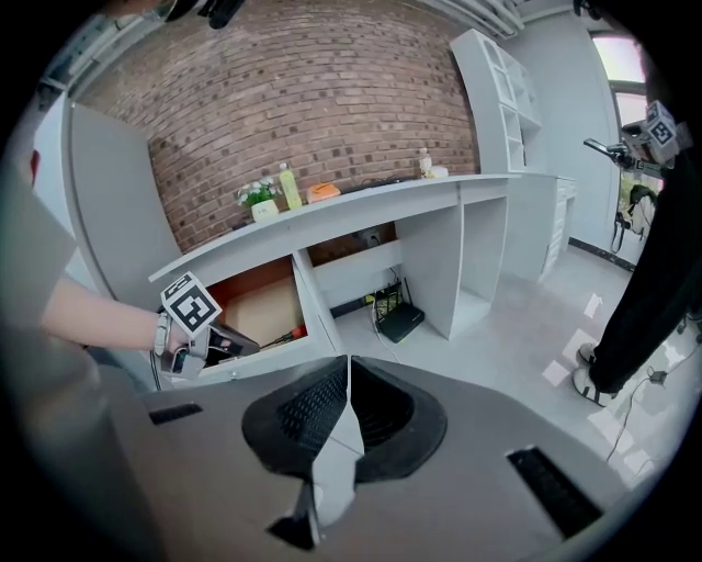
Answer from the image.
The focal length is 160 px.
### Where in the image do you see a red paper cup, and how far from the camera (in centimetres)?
The camera can't see the red paper cup from here.

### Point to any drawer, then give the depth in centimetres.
(258, 307), 45.4 cm

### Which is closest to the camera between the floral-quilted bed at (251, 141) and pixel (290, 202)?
I don't see the floral-quilted bed anywhere in the frame.

